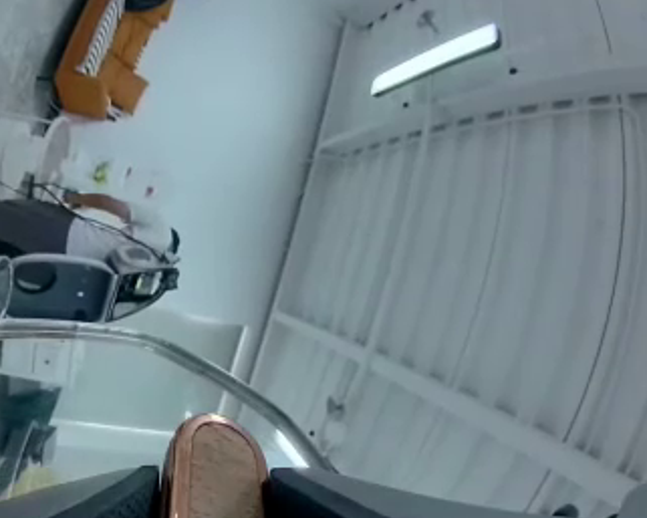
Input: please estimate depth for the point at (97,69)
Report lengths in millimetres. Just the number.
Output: 1794
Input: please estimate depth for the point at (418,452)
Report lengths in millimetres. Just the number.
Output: 1811
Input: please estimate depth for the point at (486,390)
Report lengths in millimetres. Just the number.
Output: 1686
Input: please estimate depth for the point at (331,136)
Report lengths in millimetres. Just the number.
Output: 3560
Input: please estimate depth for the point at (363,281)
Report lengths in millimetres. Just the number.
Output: 2728
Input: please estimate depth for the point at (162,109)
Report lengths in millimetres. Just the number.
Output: 2581
